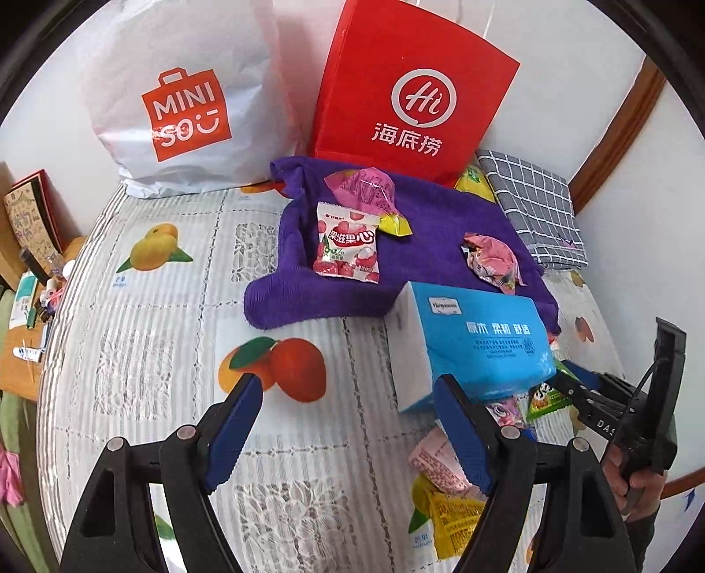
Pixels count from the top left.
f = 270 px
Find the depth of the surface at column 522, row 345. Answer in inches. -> Around 7.7 in.
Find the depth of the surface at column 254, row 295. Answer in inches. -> Around 7.7 in.
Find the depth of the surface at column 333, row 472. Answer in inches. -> Around 6.5 in.
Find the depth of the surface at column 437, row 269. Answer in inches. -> Around 11.8 in.
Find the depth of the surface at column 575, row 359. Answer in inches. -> Around 11.6 in.
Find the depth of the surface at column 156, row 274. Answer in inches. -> Around 8.2 in.
